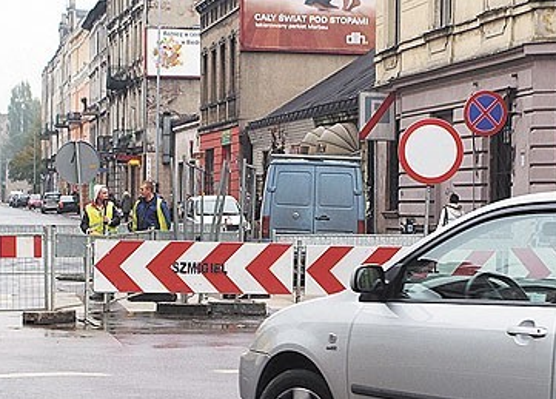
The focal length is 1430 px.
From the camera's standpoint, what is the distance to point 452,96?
30.2 m

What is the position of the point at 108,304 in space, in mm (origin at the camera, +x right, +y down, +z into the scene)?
(-2187, 1352, 18443)

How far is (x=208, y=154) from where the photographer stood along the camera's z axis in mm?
61417

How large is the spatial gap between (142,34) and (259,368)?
68934mm

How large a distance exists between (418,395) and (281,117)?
138ft

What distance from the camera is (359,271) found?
692 cm

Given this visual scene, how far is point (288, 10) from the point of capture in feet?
176

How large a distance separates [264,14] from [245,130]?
14.4 ft

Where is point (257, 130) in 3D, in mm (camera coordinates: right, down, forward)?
(-733, -2539, 52429)

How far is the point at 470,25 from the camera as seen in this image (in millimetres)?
28881

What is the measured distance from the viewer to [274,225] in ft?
87.5

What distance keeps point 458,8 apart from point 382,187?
7.17 meters

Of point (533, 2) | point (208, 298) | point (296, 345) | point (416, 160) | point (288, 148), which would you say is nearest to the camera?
point (296, 345)

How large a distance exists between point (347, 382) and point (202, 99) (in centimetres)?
5605

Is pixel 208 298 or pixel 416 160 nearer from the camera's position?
pixel 416 160

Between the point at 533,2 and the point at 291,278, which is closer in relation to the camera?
the point at 291,278

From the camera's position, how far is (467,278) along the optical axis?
6.58m

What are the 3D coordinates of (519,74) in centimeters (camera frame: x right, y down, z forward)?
(448, -231, 2647)

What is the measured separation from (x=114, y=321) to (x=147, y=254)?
909 mm

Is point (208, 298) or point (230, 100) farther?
point (230, 100)

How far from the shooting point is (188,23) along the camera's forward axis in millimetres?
72223

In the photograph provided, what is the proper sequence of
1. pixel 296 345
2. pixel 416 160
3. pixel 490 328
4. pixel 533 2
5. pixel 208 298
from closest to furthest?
pixel 490 328 < pixel 296 345 < pixel 416 160 < pixel 208 298 < pixel 533 2

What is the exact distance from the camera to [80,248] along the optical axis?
1760 cm
